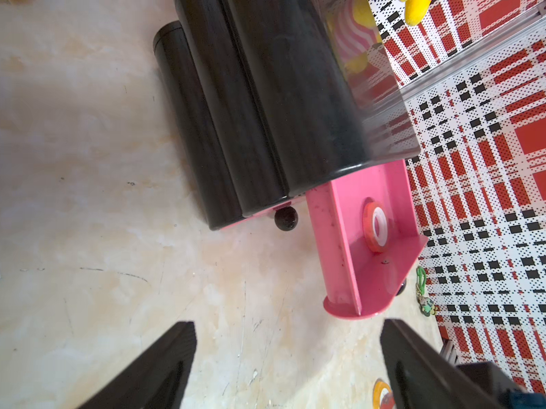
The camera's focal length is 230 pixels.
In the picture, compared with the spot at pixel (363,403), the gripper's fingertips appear higher.
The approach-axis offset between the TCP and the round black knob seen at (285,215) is 7.3 in.
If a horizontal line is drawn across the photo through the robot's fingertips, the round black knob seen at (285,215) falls above it.
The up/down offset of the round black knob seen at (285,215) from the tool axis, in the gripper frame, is 2.2 in down.
